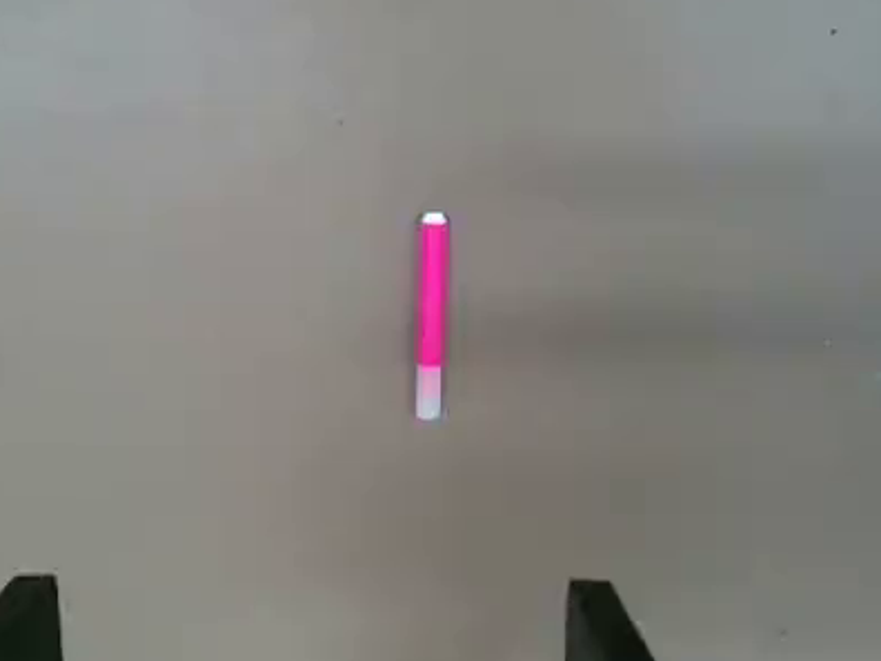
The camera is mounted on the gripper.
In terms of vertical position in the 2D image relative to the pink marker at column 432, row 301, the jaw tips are further down.
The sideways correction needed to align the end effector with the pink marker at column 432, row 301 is 44 millimetres to the right.
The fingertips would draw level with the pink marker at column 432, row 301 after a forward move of 391 millimetres.
